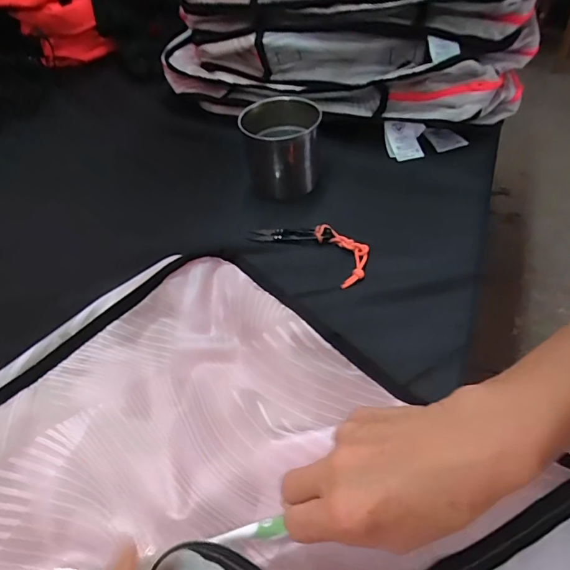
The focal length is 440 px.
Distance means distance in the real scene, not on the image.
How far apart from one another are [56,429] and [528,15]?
71.9 centimetres

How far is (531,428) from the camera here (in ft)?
0.765

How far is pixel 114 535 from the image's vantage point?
30.0cm

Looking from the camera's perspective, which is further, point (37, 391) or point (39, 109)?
point (39, 109)

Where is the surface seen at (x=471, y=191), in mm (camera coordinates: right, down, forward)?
(245, -122, 579)

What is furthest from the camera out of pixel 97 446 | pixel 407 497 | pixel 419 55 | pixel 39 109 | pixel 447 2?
pixel 39 109

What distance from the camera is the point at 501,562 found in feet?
0.888

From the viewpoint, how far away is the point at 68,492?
0.308m

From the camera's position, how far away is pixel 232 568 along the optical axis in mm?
264

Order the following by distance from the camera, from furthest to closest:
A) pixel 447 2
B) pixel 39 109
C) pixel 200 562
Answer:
pixel 39 109 → pixel 447 2 → pixel 200 562

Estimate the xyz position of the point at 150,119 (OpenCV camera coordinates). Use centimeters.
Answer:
(-24.8, -30.4, 81.1)

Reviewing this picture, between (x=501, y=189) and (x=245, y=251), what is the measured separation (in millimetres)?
1588

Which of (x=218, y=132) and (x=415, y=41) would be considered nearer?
(x=415, y=41)

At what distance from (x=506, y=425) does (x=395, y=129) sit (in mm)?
487

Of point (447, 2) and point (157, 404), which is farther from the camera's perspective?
point (447, 2)

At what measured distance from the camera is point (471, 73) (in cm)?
57.6

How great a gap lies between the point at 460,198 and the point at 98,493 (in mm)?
518

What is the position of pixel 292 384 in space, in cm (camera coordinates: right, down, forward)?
(0.6, 7.8, 34.7)

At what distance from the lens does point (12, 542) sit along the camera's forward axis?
287 millimetres

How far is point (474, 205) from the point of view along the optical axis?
57.7 cm

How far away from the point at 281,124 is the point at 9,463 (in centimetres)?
47.5

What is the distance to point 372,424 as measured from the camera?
25.1 cm

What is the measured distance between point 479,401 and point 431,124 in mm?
470
